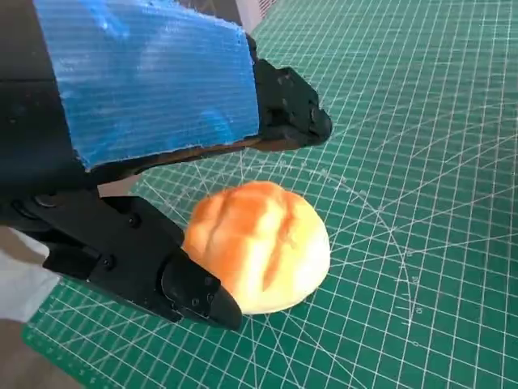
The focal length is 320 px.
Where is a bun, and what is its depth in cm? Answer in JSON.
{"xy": [259, 244], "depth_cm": 14.8}
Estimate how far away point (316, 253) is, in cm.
15.5
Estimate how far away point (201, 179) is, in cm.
24.0
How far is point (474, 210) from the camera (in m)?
0.18
